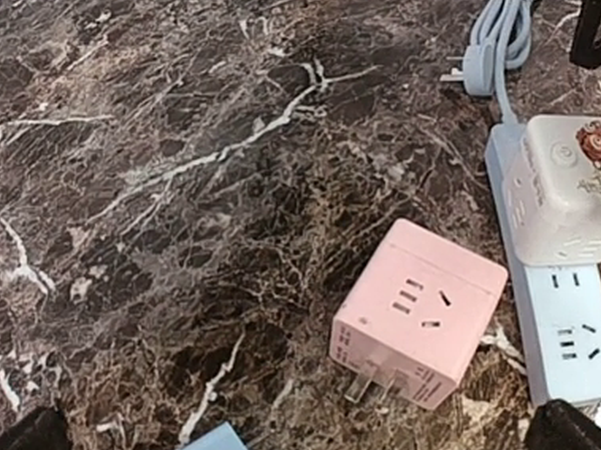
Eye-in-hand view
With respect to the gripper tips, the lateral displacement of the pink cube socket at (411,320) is 4.5 cm right.
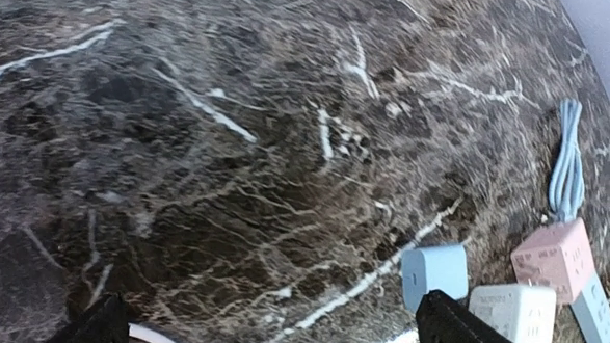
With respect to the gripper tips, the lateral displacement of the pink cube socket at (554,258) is 23.8 cm right.
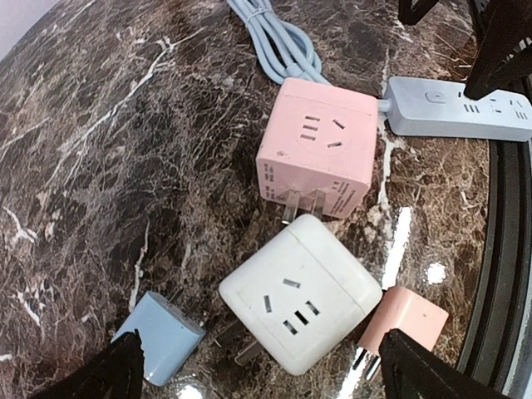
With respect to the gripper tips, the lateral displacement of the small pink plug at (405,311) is 7.9 cm right.
